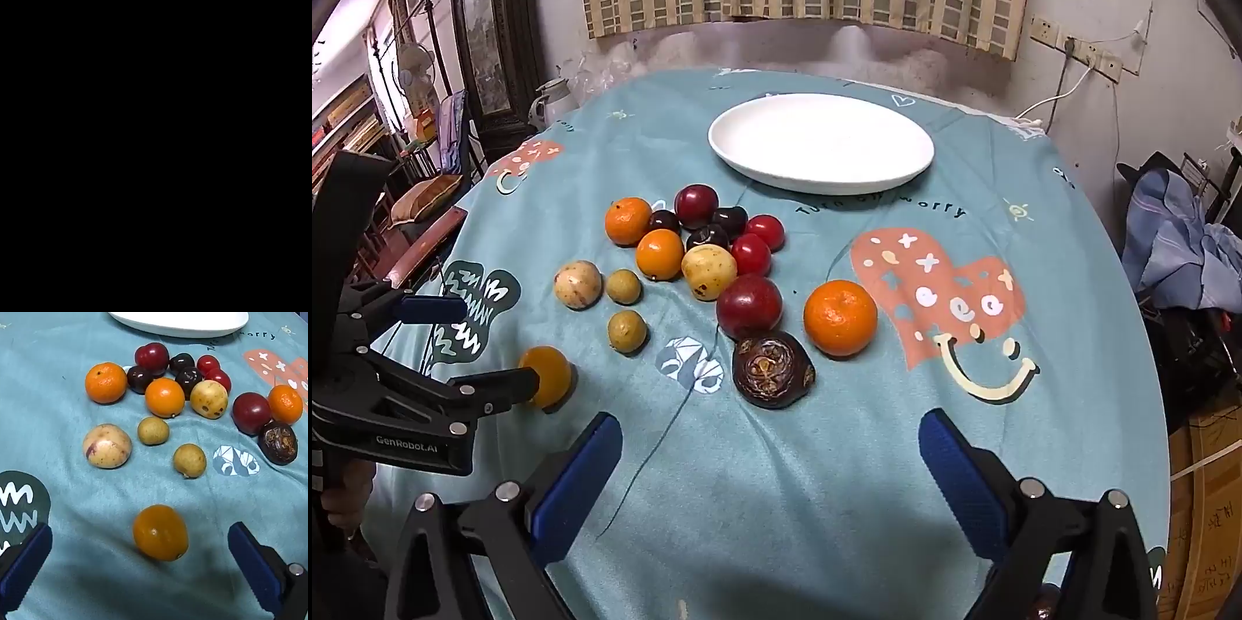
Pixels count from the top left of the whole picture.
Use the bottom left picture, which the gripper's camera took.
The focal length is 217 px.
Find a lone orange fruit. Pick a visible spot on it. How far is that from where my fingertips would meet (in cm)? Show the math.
Where the fingertips would meet: at (138, 518), depth ~ 13.1 cm
Lone orange fruit: at (160, 532), depth ~ 13.6 cm
Ahead = object depth - fingertip depth = 13.6 - 13.1 = 0.5 cm
Right of the fingertips ~ 1.4 cm
Down from the fingertips ~ 1.1 cm
Straight-line distance = sqrt(ahead**2 + right**2 + down**2) = sqrt(0.5**2 + 1.4**2 + 1.1**2) = 1.8 cm
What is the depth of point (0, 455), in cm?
19.5
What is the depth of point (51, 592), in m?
0.140
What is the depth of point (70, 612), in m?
0.134
